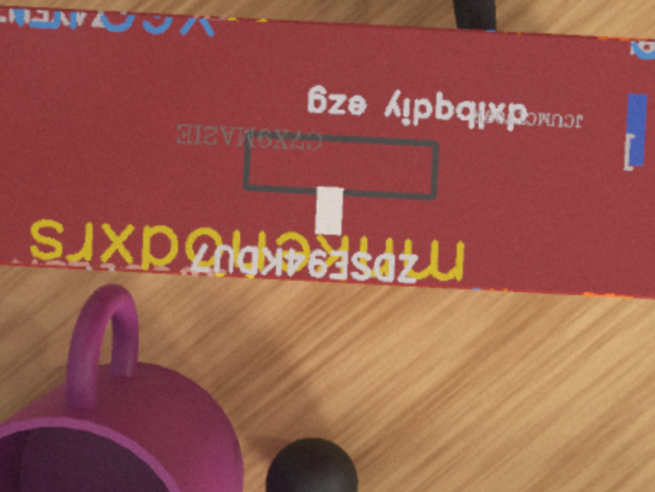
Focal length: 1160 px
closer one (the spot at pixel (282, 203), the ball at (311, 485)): the spot at pixel (282, 203)
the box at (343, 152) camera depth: 10.1 in
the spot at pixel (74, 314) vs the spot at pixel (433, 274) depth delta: 8.3 in
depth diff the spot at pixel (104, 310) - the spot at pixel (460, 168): 5.4 in
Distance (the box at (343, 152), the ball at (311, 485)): 8.1 in
